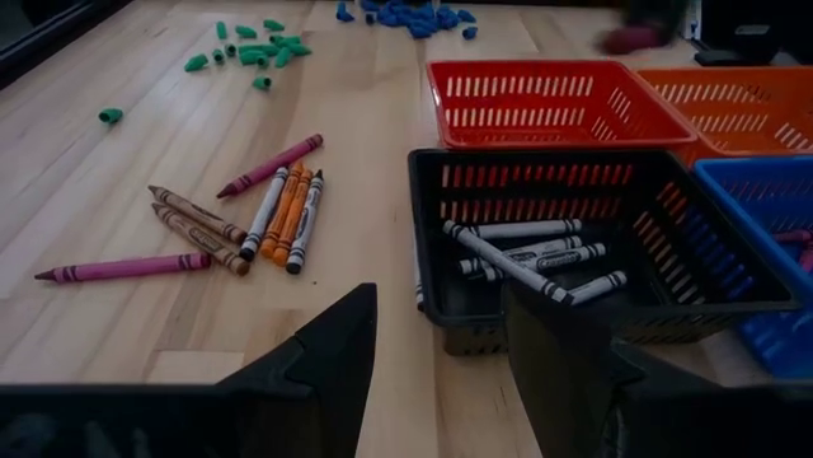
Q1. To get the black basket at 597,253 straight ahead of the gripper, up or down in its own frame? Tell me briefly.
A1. Move the gripper down.

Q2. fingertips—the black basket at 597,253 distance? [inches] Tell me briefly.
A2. Close to 6.7 inches.

